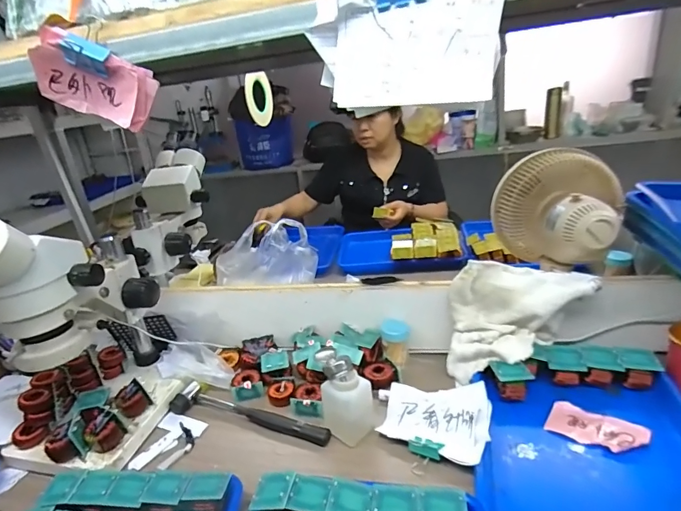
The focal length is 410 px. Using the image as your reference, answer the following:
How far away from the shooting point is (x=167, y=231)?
89.0cm

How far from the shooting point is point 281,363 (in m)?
0.68

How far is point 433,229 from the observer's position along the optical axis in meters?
1.18

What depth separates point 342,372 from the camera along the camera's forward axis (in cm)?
55.6

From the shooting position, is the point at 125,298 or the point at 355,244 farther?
the point at 355,244

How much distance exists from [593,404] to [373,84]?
1.801ft

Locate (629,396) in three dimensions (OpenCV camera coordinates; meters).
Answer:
(0.404, 0.199, 0.609)

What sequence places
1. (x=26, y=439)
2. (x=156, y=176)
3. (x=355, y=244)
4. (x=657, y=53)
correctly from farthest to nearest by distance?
(x=657, y=53), (x=355, y=244), (x=156, y=176), (x=26, y=439)

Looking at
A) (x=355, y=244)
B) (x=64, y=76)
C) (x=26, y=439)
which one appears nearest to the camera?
(x=64, y=76)

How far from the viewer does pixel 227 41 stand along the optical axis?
38.8cm

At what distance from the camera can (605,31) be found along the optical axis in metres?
2.10

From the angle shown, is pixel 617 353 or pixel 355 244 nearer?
pixel 617 353

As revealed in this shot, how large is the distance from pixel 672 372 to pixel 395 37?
59.8 cm

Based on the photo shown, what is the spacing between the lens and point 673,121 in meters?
2.19

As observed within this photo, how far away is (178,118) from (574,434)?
2487 millimetres

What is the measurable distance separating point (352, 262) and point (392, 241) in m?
0.12

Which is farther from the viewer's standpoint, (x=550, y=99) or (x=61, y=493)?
(x=550, y=99)

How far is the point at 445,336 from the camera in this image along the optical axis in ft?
2.30

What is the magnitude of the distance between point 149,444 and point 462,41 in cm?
65.7

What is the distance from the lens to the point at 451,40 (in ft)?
1.14

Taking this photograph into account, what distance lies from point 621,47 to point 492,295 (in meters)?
2.17

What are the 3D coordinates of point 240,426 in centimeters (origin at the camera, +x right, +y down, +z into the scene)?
(-15.5, 26.1, 61.3)

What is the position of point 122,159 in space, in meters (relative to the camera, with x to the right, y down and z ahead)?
(-1.423, -0.624, 2.555)
